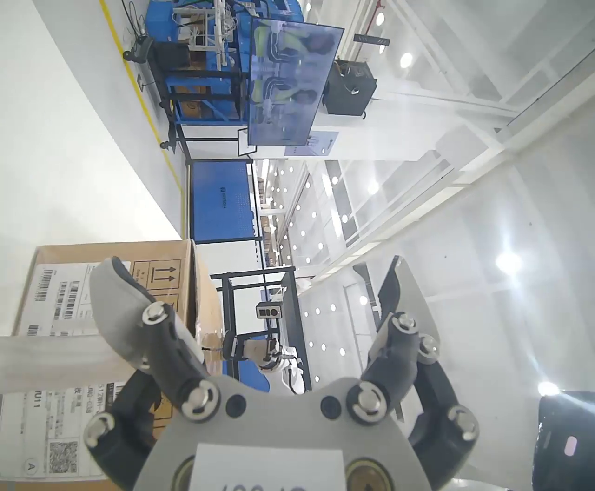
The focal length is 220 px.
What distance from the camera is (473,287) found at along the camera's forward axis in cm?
427.9

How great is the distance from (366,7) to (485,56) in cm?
235.9

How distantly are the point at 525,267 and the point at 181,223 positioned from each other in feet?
19.686

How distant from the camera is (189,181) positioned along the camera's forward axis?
360.6cm

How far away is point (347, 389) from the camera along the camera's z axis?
0.198 ft

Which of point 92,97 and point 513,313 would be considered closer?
point 92,97

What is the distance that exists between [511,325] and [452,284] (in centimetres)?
124.1

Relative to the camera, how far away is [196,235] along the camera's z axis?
3369 mm

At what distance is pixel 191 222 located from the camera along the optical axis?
3.415 meters

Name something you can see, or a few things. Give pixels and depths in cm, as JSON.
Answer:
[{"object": "box", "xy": [69, 288], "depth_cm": 21.9}]

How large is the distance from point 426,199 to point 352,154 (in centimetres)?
190.1

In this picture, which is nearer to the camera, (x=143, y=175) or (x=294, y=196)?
(x=143, y=175)

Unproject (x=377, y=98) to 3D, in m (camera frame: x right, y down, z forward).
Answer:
(1.546, -2.509, 3.594)

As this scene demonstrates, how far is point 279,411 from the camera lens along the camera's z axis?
55 millimetres

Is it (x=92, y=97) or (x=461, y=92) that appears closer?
(x=92, y=97)

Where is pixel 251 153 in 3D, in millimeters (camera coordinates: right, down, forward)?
(-492, -1452, 3335)

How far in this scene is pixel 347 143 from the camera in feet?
12.543

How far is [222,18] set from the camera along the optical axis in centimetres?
212.3
